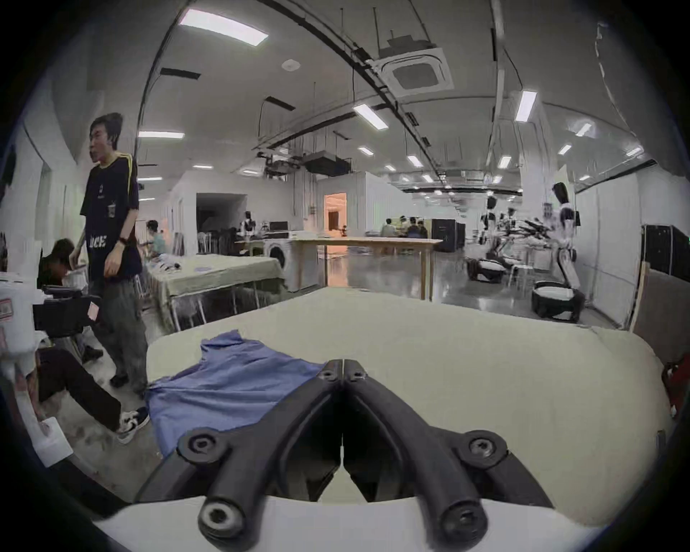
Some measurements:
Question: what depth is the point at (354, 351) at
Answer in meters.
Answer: 0.60 m.

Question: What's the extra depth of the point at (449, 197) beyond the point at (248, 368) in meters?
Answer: 6.86 m farther.

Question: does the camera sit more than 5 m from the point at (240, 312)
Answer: no

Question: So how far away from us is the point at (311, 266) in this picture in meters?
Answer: It's 2.92 m away.

